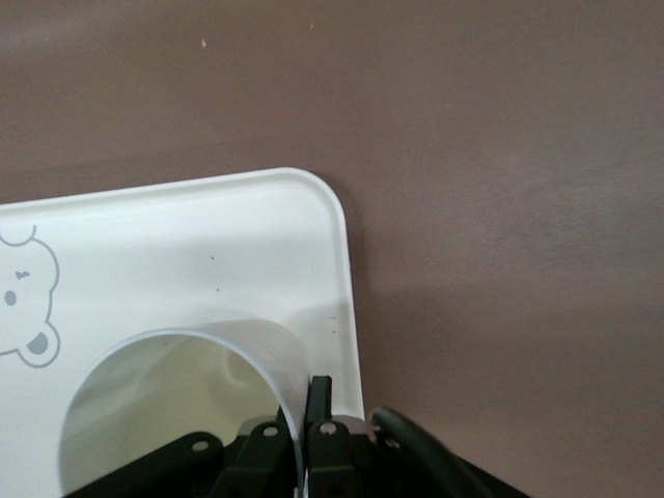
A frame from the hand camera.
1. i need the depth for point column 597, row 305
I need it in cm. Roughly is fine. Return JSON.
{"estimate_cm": 21}
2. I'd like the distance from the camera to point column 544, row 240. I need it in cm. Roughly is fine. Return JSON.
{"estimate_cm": 21}
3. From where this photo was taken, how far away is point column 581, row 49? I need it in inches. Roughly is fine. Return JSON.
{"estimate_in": 8}
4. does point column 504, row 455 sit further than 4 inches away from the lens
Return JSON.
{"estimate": true}
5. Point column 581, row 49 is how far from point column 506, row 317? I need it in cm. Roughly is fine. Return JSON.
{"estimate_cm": 15}
